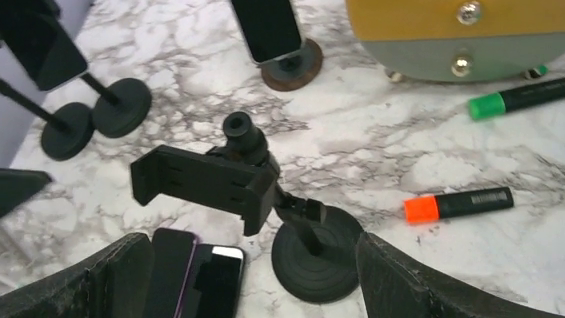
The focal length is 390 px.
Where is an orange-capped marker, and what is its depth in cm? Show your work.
Location: (436, 207)
Opposite edges: (405, 212), (512, 197)
Size in pixels = √((512 − 405)² + (212 − 197)²) = 108 px
Actual size ≈ 10.6 cm
Depth = focal length × actual size / size in pixels = 390 × 10.6 / 108 = 38.3 cm
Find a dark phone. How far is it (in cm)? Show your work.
Location: (14, 7)
Opposite edges: (2, 40), (49, 5)
Size in pixels = √((49 − 2)² + (40 − 5)²) = 59 px
Actual size ≈ 6.9 cm
Depth = focal length × actual size / size in pixels = 390 × 6.9 / 59 = 45.6 cm
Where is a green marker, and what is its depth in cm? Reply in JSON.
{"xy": [529, 95], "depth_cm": 42.4}
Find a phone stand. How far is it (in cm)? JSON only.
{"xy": [245, 194], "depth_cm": 20.0}
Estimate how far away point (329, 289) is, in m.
0.415
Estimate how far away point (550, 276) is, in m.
0.367
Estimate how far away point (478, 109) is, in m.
0.437
